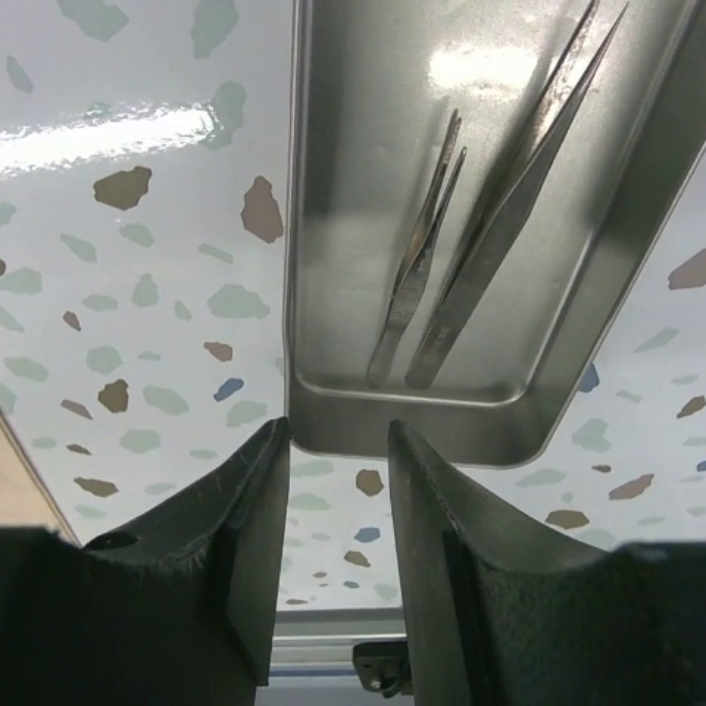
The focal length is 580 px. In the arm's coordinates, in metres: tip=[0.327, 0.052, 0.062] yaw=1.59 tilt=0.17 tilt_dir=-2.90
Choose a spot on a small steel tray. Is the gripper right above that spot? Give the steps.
Small steel tray: at (384, 66)
Going straight down, the gripper lands at: (344, 309)
Gap right in the picture ~ 0.010 m
Gap up in the picture ~ 0.074 m
Picture right, in the arm's axes = (cos(yaw), sin(yaw)) = (cos(1.59), sin(1.59)) = (-0.019, 1.000)
Picture up, in the arm's axes = (-sin(yaw), cos(yaw)) = (-1.000, -0.019)
Move = gap right * picture right + gap up * picture up = 0.010 * (-0.019, 1.000) + 0.074 * (-1.000, -0.019) = (-0.074, 0.009) m
Goal = tip + move = (0.327, 0.052) + (-0.074, 0.009) = (0.253, 0.061) m
Length of the move = sqrt((-0.074)**2 + 0.009**2) = 0.075 m
Lined up (within 0.02 m)? 0.075 >= 0.02, so no
